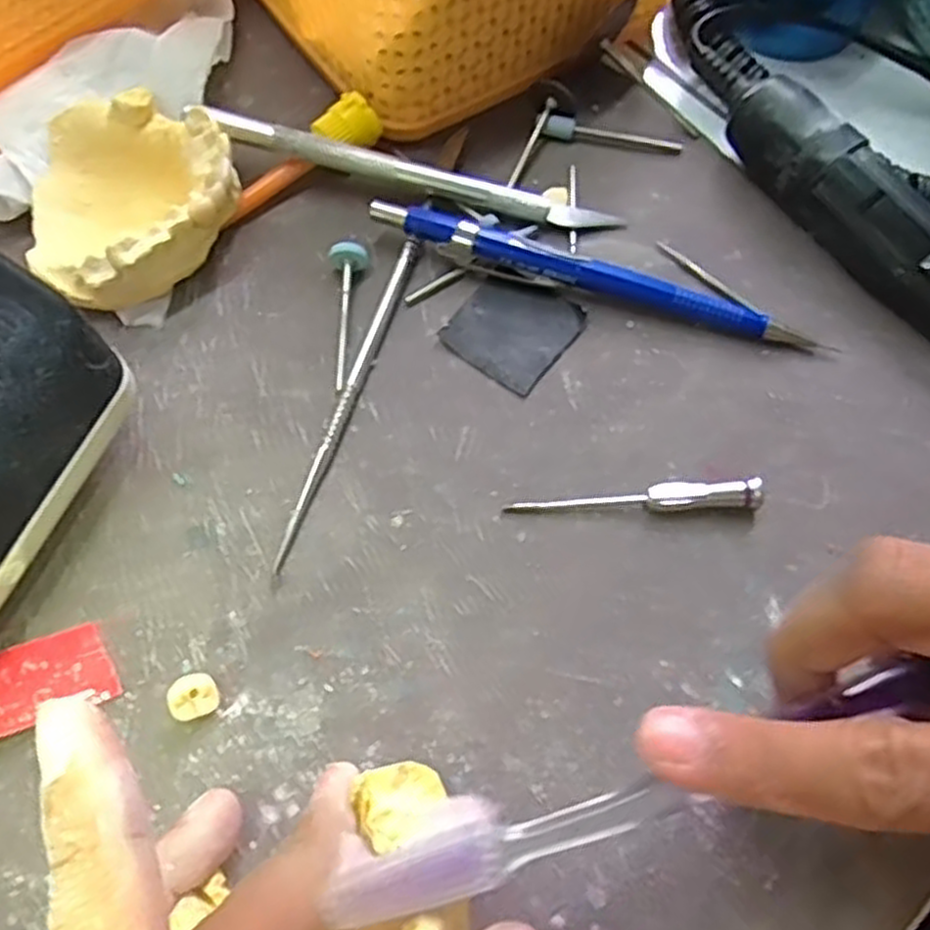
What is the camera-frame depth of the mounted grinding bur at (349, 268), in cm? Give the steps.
Edge pixels: (333, 244), (341, 392)
Physical span across the line of sight ~ 4.3 cm
Span in the image = sqrt((341 - 333)**2 + (392 - 244)**2) = 148 px
Focal length ~ 780 px
Distance from the camera = focal length * physical span / span in the image = 780 * 4.3 / 148 = 22.7 cm
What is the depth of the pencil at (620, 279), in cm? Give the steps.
Edge pixels: (368, 212), (820, 348)
Physical span across the line of sight ~ 14.1 cm
Span in the image = sqrt((820 - 368)**2 + (348 - 212)**2) = 472 px
Distance from the camera = focal length * physical span / span in the image = 780 * 14.1 / 472 = 23.3 cm
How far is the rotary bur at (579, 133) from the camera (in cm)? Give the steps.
Edge pixels: (546, 121), (679, 154)
Physical span across the line of sight ~ 4.6 cm
Span in the image = sqrt((679 - 546)**2 + (154 - 121)**2) = 137 px
Distance from the camera = focal length * physical span / span in the image = 780 * 4.6 / 137 = 26.2 cm
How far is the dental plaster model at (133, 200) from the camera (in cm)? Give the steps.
Edge pixels: (132, 88), (132, 310)
Physical span across the line of sight ~ 6.5 cm
Span in the image = 310 - 88 = 222 px
Distance from the camera = focal length * physical span / span in the image = 780 * 6.5 / 222 = 22.8 cm
